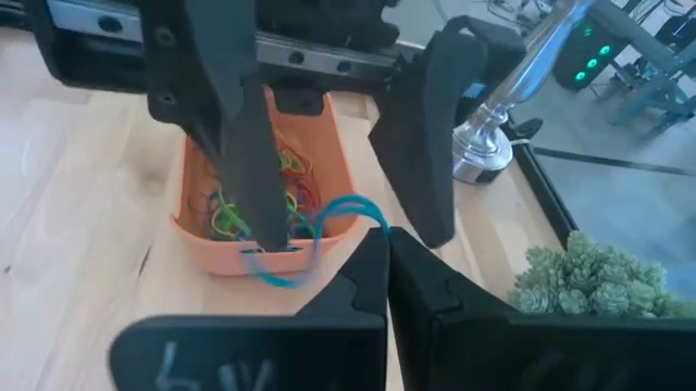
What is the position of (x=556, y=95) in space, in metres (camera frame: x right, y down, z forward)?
(1.777, -0.871, 3.026)

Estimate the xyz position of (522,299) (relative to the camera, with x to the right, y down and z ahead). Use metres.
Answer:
(0.136, 0.081, 0.277)

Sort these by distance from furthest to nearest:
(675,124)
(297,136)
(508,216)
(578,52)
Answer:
1. (675,124)
2. (578,52)
3. (508,216)
4. (297,136)

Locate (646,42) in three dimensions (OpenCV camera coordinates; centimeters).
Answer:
(239.9, -123.9, 284.2)

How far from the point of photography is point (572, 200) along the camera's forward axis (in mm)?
2166

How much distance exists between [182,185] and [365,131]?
0.262m

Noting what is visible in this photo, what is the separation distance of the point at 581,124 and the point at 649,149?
2.227 ft

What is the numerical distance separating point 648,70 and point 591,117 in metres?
0.711

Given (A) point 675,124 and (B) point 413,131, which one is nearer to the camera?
(B) point 413,131

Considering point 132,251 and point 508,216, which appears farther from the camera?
point 508,216

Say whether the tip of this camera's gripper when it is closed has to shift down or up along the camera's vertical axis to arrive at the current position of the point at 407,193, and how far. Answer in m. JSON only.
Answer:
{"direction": "up", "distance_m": 0.020}

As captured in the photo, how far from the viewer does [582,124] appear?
2828 mm

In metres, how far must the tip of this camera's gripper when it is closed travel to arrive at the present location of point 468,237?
0.340

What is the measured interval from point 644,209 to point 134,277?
9.782 ft

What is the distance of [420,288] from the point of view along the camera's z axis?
70mm

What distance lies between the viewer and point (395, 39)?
146mm

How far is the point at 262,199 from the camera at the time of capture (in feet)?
0.316

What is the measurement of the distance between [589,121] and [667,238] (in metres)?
1.133

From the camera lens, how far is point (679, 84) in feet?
9.482

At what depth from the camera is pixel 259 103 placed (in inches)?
3.97

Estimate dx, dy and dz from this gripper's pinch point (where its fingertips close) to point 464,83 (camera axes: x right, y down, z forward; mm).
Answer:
(35, -63, 29)

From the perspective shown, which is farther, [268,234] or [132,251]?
[132,251]

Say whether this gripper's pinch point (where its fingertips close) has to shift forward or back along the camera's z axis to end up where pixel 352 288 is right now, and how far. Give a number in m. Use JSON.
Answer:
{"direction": "back", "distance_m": 0.040}

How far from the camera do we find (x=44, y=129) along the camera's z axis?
13.20 inches

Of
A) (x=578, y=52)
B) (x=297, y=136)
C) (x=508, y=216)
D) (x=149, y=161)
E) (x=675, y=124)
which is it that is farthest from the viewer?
(x=675, y=124)

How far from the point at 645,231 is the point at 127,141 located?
2786mm

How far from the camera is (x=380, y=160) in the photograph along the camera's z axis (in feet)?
0.526
